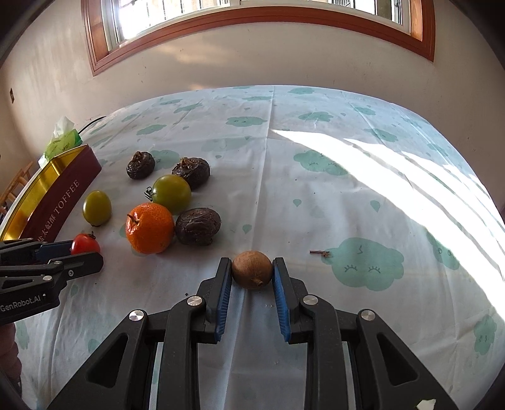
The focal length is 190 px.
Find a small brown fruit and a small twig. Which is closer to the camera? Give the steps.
Small brown fruit: pixel (252, 269), depth ≈ 10.7 cm
Small twig: pixel (322, 252), depth ≈ 13.3 cm
Compare the depths: 10.7 < 13.3
Closer to the camera: small brown fruit
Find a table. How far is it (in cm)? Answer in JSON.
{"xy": [347, 196], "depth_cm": 16.7}
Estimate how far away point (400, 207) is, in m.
0.15
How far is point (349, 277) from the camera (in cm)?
11.9
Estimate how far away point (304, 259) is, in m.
0.13
